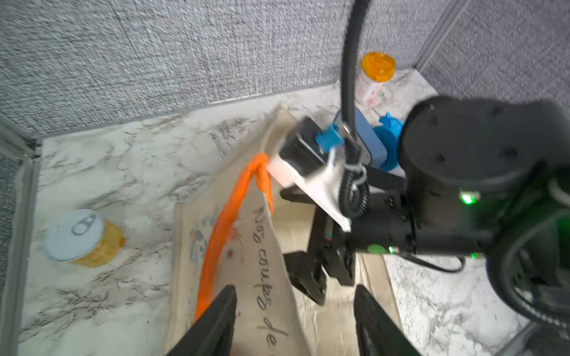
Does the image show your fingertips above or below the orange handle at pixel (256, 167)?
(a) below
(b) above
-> a
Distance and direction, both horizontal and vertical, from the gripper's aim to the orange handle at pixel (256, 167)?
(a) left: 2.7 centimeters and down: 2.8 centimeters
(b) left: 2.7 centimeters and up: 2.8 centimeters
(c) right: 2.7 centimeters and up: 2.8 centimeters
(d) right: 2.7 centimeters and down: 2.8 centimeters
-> b
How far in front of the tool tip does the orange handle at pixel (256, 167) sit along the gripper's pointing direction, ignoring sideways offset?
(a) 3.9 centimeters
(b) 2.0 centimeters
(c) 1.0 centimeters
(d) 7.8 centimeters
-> d
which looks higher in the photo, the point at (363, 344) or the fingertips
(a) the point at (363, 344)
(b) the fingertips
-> b
